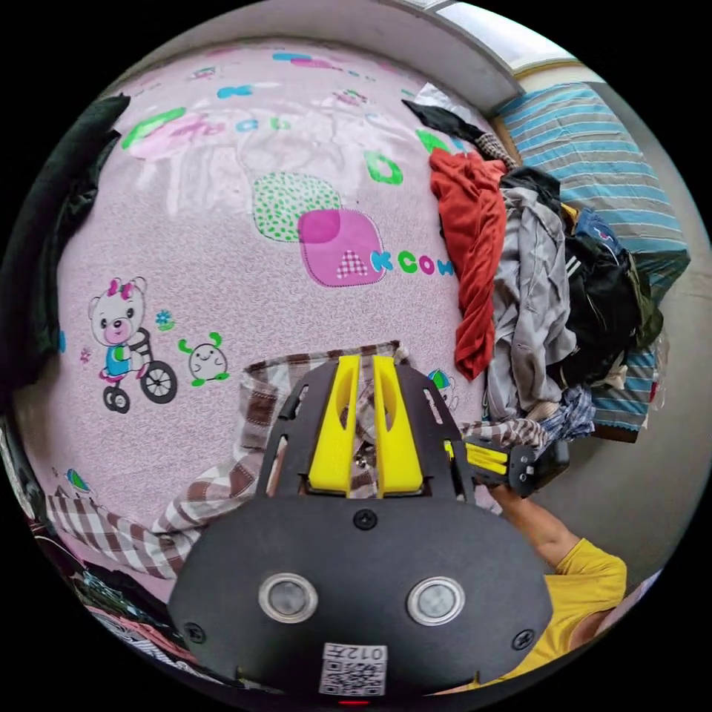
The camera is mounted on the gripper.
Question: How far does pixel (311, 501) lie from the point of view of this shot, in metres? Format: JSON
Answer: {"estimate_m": 0.050}

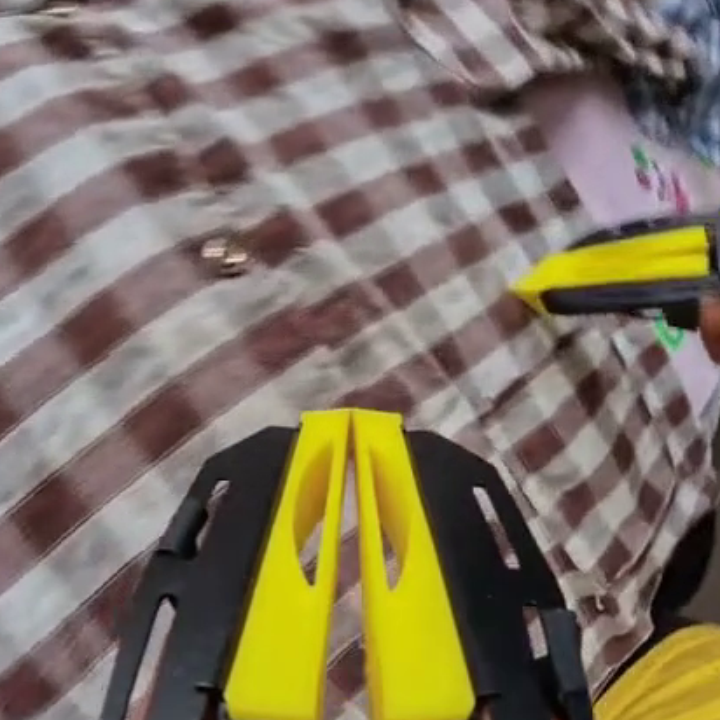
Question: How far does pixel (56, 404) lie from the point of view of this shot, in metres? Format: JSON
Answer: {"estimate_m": 0.202}

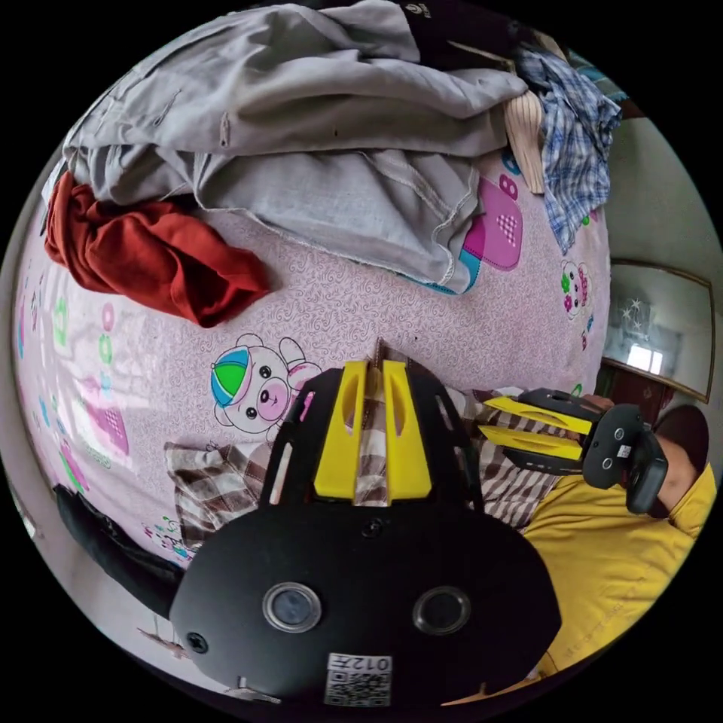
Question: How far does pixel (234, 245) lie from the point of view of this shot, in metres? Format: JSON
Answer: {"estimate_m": 0.180}

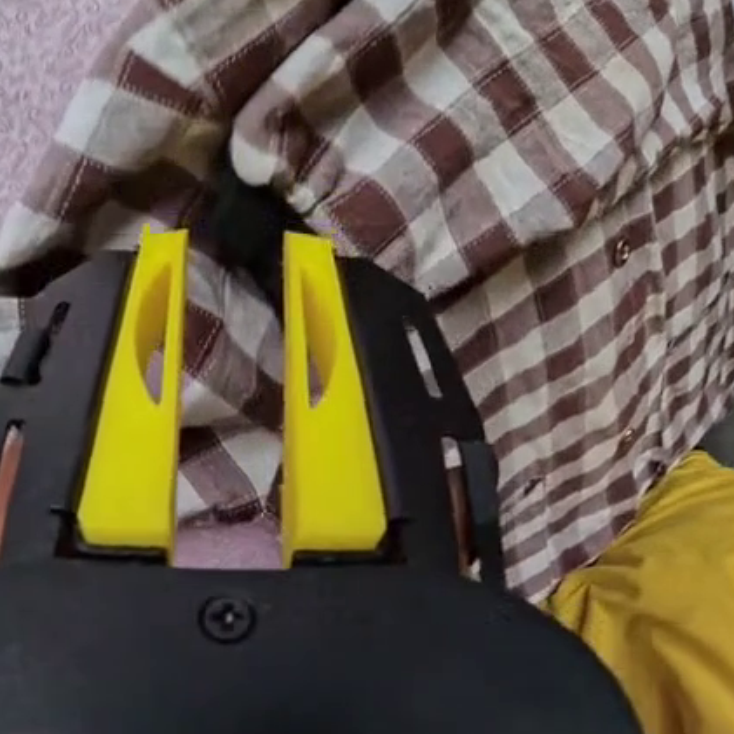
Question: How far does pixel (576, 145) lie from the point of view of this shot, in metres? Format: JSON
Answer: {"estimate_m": 0.275}

